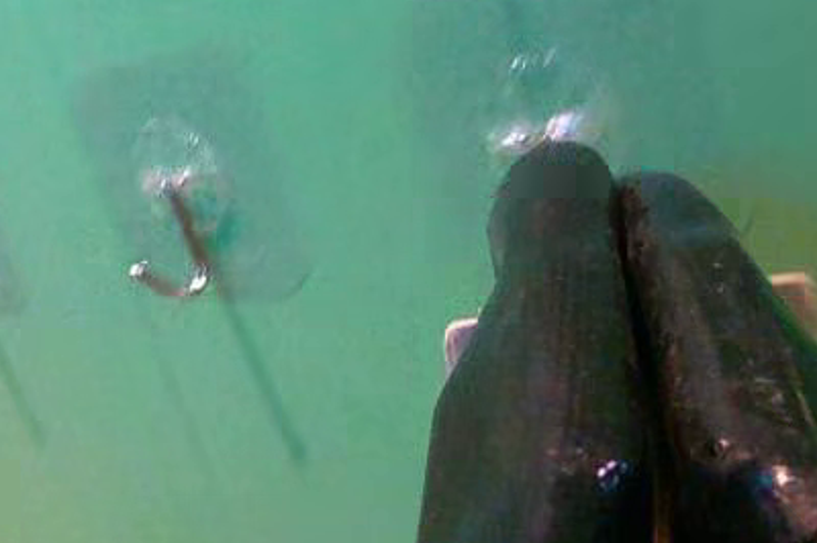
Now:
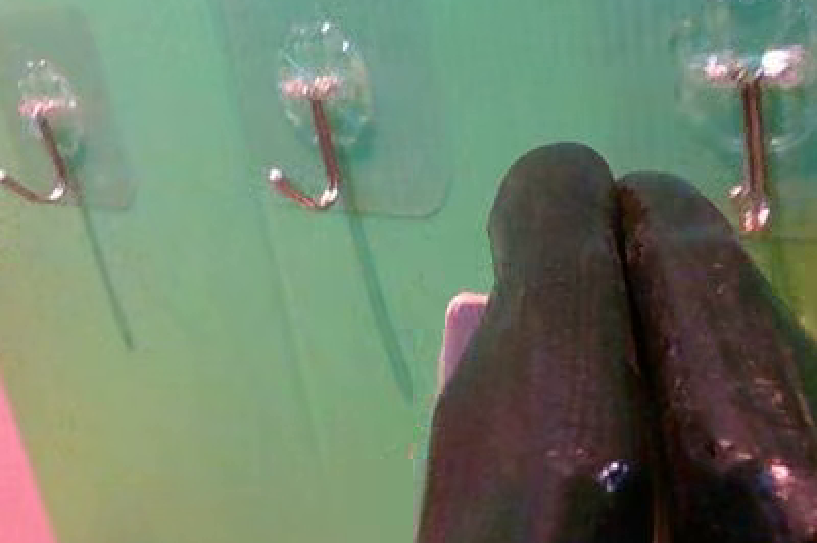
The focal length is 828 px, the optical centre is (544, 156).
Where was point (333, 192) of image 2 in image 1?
[202, 280]
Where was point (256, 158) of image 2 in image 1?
[128, 252]
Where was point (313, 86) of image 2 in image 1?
[169, 179]
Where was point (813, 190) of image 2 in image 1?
hidden
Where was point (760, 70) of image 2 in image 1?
[555, 133]
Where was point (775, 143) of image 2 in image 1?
hidden
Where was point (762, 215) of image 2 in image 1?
hidden
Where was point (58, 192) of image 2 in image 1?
out of view
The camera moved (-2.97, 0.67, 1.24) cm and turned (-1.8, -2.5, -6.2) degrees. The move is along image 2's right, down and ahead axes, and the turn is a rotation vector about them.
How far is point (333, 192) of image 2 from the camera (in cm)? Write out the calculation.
In image 1: (202, 280)
Lens distortion: small
Without the rotation = (202, 280) rotated by (1.8, 2.5, 6.2) degrees = (235, 217)
Disparity in x = 235 - 333 = -98 px
Pixels from centre = 235 - 544 = -309 px
Depth = (focal length * move right - pixels from centre * move ahead) / disparity = (828 * (-2.97) - (-309) * 1.24) / (-98) = (-2459.16 - (-383.16)) / (-98) = -2076 / (-98) = 21.2 cm
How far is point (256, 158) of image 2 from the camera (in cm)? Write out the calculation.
In image 1: (128, 252)
Lens distortion: small
Without the rotation = (128, 252) rotated by (1.8, 2.5, 6.2) degrees = (167, 182)
Disparity in x = 167 - 256 = -89 px
Pixels from centre = 167 - 544 = -377 px
Depth = (focal length * move right - pixels from centre * move ahead) / disparity = (828 * (-2.97) - (-377) * 1.24) / (-89) = (-2459.16 - (-467.48)) / (-89) = -1991.68 / (-89) = 22.4 cm
